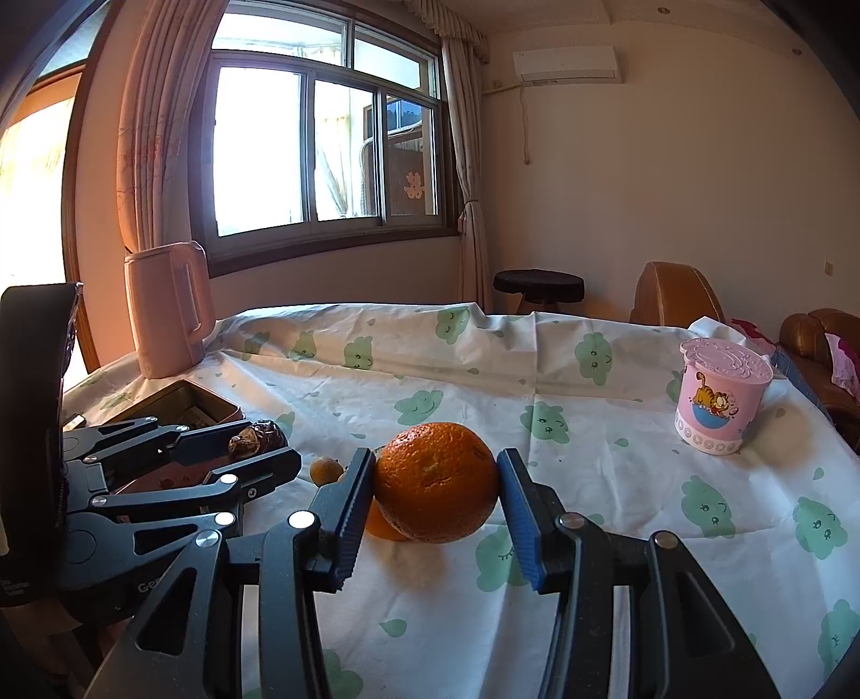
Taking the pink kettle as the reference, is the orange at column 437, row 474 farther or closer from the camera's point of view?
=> closer
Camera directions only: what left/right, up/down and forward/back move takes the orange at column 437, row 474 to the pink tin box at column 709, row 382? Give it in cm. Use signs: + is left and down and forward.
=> [-23.1, -2.3, 10.4]
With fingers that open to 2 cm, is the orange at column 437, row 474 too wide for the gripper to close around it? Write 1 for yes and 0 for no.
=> 1
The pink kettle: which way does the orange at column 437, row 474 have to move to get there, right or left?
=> left
